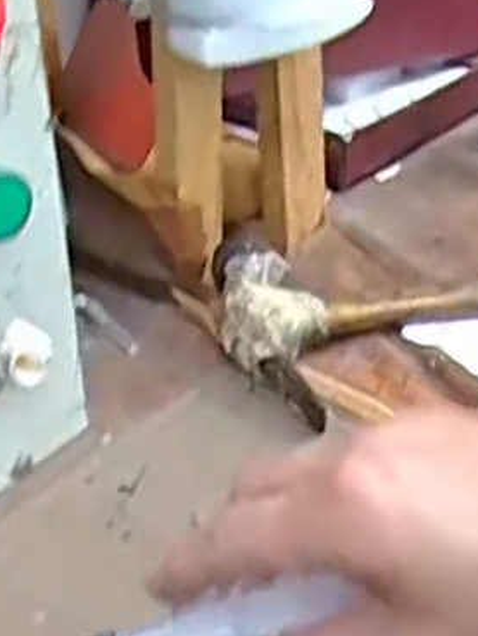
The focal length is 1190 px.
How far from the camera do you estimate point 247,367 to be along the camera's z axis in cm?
60.2

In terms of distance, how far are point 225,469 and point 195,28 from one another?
0.694 ft

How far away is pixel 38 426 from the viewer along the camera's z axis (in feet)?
1.816

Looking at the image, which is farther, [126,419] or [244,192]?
[244,192]

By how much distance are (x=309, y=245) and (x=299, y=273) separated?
0.024 meters

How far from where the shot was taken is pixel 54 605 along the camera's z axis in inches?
18.85

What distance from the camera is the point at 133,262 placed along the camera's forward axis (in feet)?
2.229

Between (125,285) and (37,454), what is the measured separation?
0.156m

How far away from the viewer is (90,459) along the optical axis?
0.557 metres

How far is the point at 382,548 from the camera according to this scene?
289 millimetres

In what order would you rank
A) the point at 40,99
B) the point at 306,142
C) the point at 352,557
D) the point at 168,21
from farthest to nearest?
the point at 306,142, the point at 168,21, the point at 40,99, the point at 352,557

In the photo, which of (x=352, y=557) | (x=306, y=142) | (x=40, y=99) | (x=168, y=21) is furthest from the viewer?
(x=306, y=142)

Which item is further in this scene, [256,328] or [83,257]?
[83,257]

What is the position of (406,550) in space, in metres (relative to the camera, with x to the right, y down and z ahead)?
(0.040, 0.056, 0.287)

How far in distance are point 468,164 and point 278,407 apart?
30.5cm

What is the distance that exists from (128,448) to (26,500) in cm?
5.5

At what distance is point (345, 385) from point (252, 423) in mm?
54

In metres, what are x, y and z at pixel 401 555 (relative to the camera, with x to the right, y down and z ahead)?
(0.039, 0.058, 0.288)

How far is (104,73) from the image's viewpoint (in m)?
0.783

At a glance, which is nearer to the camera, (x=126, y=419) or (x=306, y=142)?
(x=126, y=419)

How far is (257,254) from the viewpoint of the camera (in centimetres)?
64.9

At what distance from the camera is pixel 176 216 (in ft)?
2.114

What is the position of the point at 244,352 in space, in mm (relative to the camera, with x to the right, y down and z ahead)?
(3, 17, 598)
